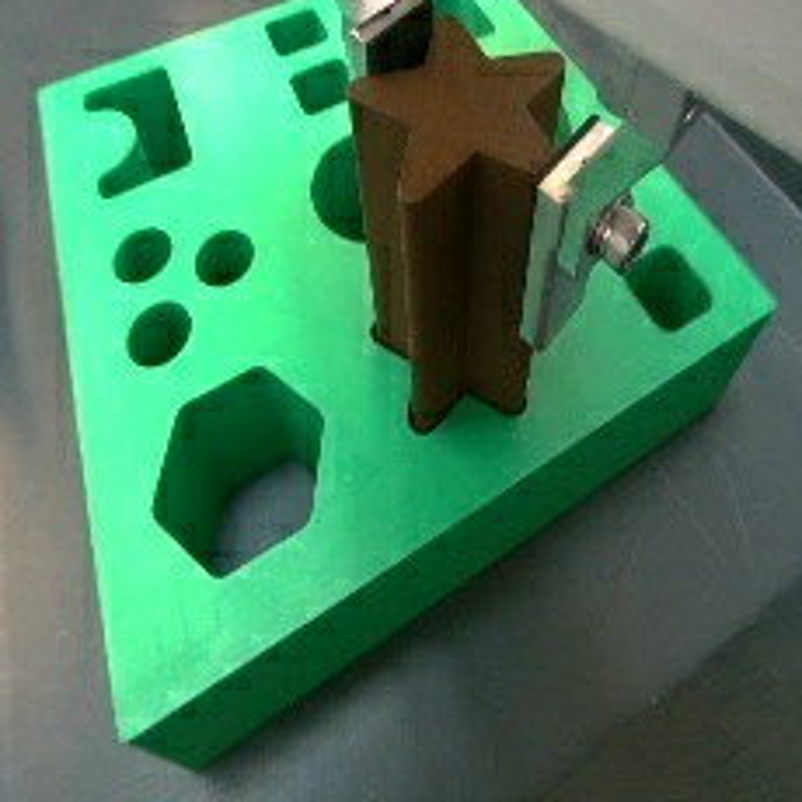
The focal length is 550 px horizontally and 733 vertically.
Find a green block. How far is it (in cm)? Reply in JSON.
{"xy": [214, 273], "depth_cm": 21.4}
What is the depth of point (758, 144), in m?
0.30
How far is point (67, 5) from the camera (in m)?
0.37
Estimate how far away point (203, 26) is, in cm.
36.4
